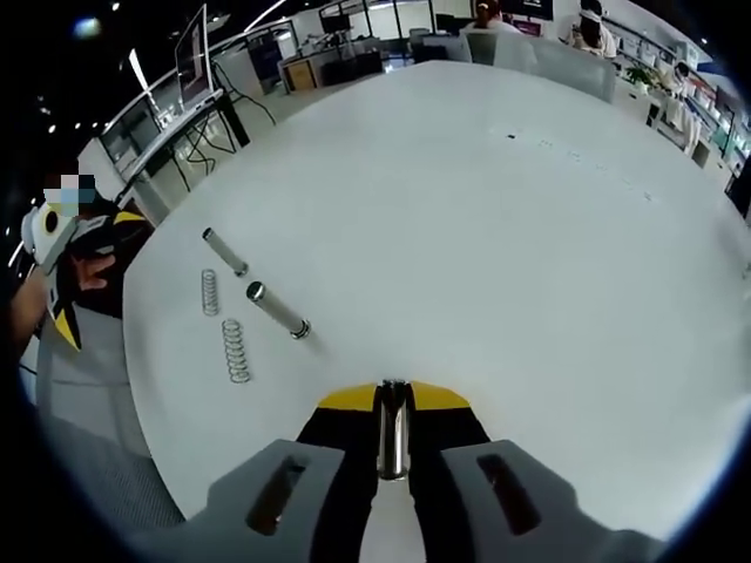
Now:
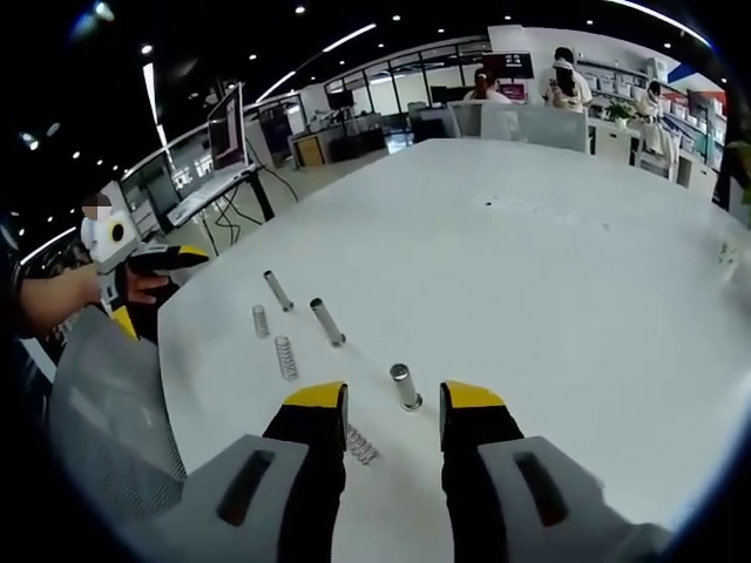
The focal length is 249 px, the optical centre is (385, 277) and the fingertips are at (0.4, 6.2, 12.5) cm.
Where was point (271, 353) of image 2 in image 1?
[219, 342]
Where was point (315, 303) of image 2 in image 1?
[254, 290]
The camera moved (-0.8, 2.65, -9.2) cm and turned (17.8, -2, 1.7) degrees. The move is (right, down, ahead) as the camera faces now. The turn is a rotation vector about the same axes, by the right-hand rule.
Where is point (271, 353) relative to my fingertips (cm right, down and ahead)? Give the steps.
In image 1: (219, 342)
Lens distortion: large, but it has little effect on this depth
Without the rotation = (219, 342) rotated by (-17.8, 2, -1.7) degrees = (212, 438)
Parallax in y = 438 − 353 = 85 px
Pixels from centre = 438 − 277 = 161 px
Depth = (focal length × move down − pixels from centre × move ahead) / parallax = (249 × 2.65 − 161 × (-9.2)) / 85 = (659.85 − (-1481.2)) / 85 = 2141.05 / 85 = 25.2 cm
Right of the camera ≈ -12.9 cm
Down from the camera ≈ 8.6 cm
From the fingertips = (right, down, depth) − fingertips = (-12.9, 8.6, 25.2) − (0.4, 6.2, 12.5) = (-13.3, 2.4, 12.7) cm
Between the fingers? no
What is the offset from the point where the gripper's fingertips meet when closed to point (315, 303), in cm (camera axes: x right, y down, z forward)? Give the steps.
In image 1: (254, 290)
Lens distortion: small
Without the rotation = (254, 290) rotated by (-17.8, 2, -1.7) degrees = (258, 375)
Parallax in y = 375 − 303 = 72 px
Pixels from centre = 375 − 277 = 98 px
Depth = (focal length × move down − pixels from centre × move ahead) / parallax = (249 × 2.65 − 98 × (-9.2)) / 72 = (659.85 − (-901.6)) / 72 = 1561.45 / 72 = 21.7 cm
Right of the camera ≈ -6.3 cm
Down from the camera ≈ 2.3 cm
From the fingertips = (right, down, depth) − fingertips = (-6.3, 2.3, 21.7) − (0.4, 6.2, 12.5) = (-6.7, -3.9, 9.2) cm
Between the fingers? no
